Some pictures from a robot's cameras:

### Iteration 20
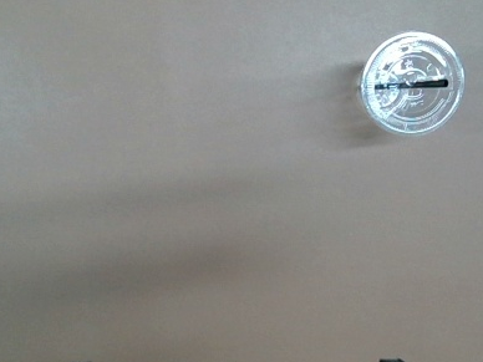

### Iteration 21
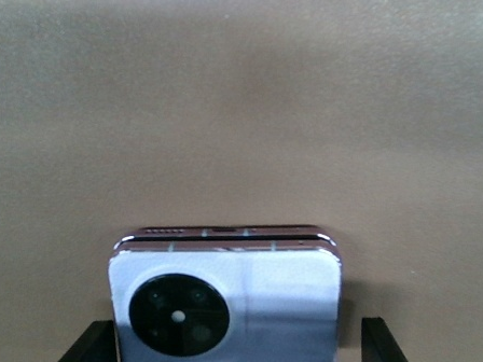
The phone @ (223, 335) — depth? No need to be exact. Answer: ~13 centimetres
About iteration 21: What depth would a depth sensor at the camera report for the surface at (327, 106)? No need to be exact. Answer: ~12 centimetres
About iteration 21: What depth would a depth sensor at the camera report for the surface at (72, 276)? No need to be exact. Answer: ~15 centimetres
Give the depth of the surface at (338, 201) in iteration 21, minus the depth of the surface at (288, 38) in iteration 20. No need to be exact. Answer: -45 centimetres
